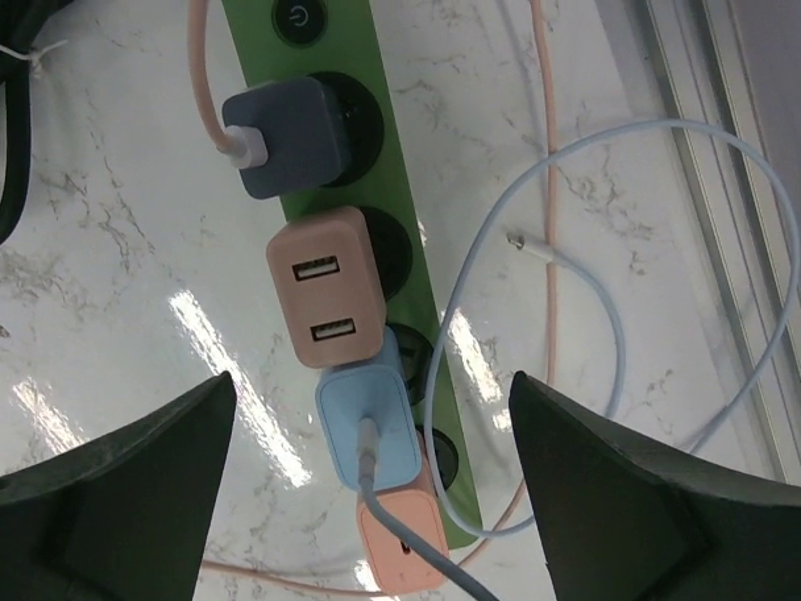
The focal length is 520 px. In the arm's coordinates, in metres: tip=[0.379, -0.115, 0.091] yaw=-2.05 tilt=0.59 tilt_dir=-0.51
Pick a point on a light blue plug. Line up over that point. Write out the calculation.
Light blue plug: at (369, 425)
Going straight down, the gripper lands at: (370, 382)
Error right in the image ≈ -0.001 m
Error up in the image ≈ -0.012 m
Image right, in the arm's axes = (cos(yaw), sin(yaw)) = (cos(-2.05), sin(-2.05)) = (-0.461, -0.887)
Image up, in the arm's axes = (-sin(yaw), cos(yaw)) = (0.887, -0.461)
Move = error right * image right + error up * image up = -0.001 * (-0.461, -0.887) + (-0.012) * (0.887, -0.461) = (-0.010, 0.006) m
New position = tip + move = (0.379, -0.115) + (-0.010, 0.006) = (0.369, -0.109) m
Length of the move = sqrt((-0.010)^2 + 0.006^2) = 0.012 m
Lined up already (within 0.02 m)? 0.012 < 0.02, so yes
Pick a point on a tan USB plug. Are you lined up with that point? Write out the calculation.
Tan USB plug: at (328, 303)
Going straight down, the gripper lands at: (370, 382)
Error right in the image ≈ -0.011 m
Error up in the image ≈ 0.026 m
Image right, in the arm's axes = (cos(yaw), sin(yaw)) = (cos(-2.05), sin(-2.05)) = (-0.461, -0.887)
Image up, in the arm's axes = (-sin(yaw), cos(yaw)) = (0.887, -0.461)
Move = error right * image right + error up * image up = -0.011 * (-0.461, -0.887) + 0.026 * (0.887, -0.461) = (0.028, -0.002) m
New position = tip + move = (0.379, -0.115) + (0.028, -0.002) = (0.407, -0.117) m
Length of the move = sqrt(0.028^2 + (-0.002)^2) = 0.028 m
Lined up (within 0.02 m)? 0.028 >= 0.02, so no
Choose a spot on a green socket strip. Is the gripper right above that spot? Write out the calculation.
Green socket strip: at (347, 40)
Going straight down, the gripper lands at: (370, 382)
Error right in the image ≈ -0.006 m
Error up in the image ≈ 0.103 m
Image right, in the arm's axes = (cos(yaw), sin(yaw)) = (cos(-2.05), sin(-2.05)) = (-0.461, -0.887)
Image up, in the arm's axes = (-sin(yaw), cos(yaw)) = (0.887, -0.461)
Move = error right * image right + error up * image up = -0.006 * (-0.461, -0.887) + 0.103 * (0.887, -0.461) = (0.094, -0.042) m
New position = tip + move = (0.379, -0.115) + (0.094, -0.042) = (0.473, -0.157) m
Length of the move = sqrt(0.094^2 + (-0.042)^2) = 0.103 m
Lined up (within 0.02 m)? 0.103 >= 0.02, so no
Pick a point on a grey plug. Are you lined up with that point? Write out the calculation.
Grey plug: at (289, 132)
Going straight down, the gripper lands at: (370, 382)
Error right in the image ≈ -0.021 m
Error up in the image ≈ 0.071 m
Image right, in the arm's axes = (cos(yaw), sin(yaw)) = (cos(-2.05), sin(-2.05)) = (-0.461, -0.887)
Image up, in the arm's axes = (-sin(yaw), cos(yaw)) = (0.887, -0.461)
Move = error right * image right + error up * image up = -0.021 * (-0.461, -0.887) + 0.071 * (0.887, -0.461) = (0.073, -0.014) m
New position = tip + move = (0.379, -0.115) + (0.073, -0.014) = (0.452, -0.129) m
Length of the move = sqrt(0.073^2 + (-0.014)^2) = 0.074 m
Lined up (within 0.02 m)? 0.074 >= 0.02, so no
